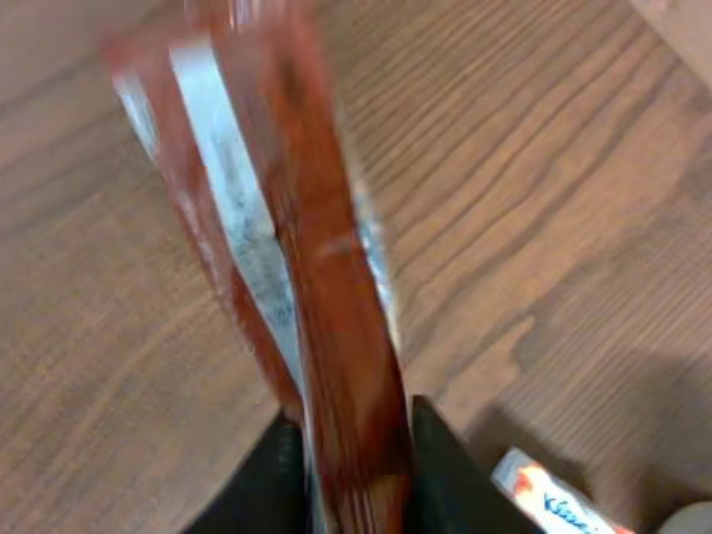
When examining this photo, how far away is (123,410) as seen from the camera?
0.214 metres

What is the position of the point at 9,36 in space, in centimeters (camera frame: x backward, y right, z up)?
(-22.9, -17.0, 11.3)

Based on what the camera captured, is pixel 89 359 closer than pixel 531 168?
Yes

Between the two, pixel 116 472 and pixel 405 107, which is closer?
pixel 116 472

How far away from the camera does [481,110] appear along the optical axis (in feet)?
0.813

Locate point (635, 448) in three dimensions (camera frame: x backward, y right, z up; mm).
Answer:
(-233, 134, -87)

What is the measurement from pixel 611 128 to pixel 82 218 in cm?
26.9

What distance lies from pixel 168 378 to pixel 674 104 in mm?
293

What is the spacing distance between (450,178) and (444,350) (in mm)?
85

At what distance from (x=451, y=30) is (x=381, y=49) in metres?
0.039

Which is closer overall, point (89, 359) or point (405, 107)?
point (89, 359)

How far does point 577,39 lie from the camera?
25.8cm

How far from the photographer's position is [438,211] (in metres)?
0.239

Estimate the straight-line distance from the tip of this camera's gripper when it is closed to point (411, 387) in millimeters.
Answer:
137

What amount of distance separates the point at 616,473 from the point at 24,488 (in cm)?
27.1

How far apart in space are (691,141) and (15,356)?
13.82 inches

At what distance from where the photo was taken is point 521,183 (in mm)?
245

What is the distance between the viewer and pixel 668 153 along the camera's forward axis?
25.4cm

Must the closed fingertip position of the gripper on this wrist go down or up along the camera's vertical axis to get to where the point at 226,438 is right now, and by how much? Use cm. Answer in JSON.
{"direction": "down", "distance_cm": 4.3}

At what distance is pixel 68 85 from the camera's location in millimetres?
229

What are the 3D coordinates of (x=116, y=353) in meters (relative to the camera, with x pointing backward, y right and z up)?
(-0.217, -0.109, -0.040)

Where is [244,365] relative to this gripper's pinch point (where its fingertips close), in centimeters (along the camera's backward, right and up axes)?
(-12.6, -4.9, -1.1)

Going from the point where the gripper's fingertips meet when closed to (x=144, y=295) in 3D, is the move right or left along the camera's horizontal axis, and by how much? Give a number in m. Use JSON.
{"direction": "left", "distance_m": 0.096}

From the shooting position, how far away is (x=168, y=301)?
222mm

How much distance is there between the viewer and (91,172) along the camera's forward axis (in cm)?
22.5
